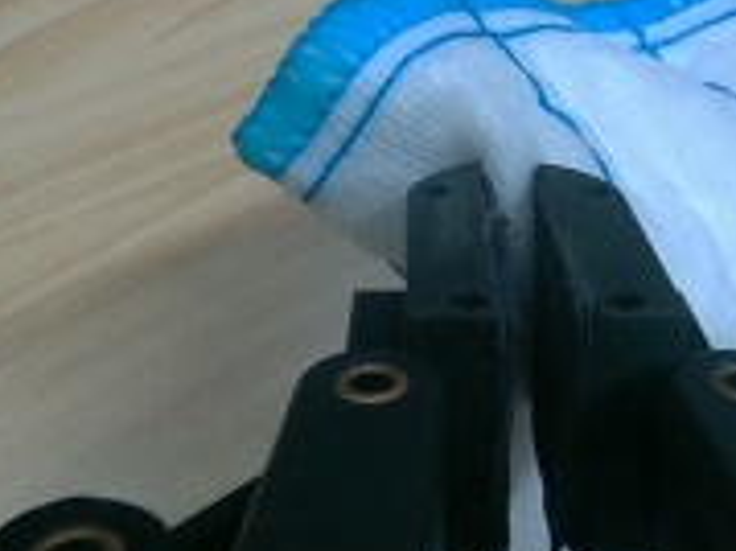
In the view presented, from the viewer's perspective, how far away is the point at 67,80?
226mm

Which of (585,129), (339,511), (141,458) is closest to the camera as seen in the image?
(339,511)

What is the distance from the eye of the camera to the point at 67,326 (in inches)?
7.45

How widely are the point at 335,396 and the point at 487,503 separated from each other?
18 mm

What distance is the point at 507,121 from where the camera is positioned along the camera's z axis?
9.9cm

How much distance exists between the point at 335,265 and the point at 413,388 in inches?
5.25

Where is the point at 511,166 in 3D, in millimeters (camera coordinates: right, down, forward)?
(16, -12, 99)

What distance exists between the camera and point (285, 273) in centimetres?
20.1

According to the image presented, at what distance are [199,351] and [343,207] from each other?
0.300 ft

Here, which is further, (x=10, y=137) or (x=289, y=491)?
(x=10, y=137)

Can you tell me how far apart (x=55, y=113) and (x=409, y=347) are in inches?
6.64

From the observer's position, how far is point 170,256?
0.201m

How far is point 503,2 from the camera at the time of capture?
0.355 ft

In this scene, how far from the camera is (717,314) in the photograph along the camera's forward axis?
10.5cm

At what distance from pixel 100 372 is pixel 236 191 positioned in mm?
53

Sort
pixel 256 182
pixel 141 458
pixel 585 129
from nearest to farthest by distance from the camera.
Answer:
pixel 585 129
pixel 141 458
pixel 256 182

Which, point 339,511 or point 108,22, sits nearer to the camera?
point 339,511

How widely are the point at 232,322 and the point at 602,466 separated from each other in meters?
0.127

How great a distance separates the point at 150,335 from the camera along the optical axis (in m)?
0.190

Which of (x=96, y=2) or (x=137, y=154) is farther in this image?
(x=96, y=2)

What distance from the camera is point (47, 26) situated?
0.771 ft

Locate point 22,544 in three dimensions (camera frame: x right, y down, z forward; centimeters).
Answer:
(-2.3, 1.8, 6.1)

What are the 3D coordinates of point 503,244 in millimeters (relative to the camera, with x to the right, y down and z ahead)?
(15, -3, 96)
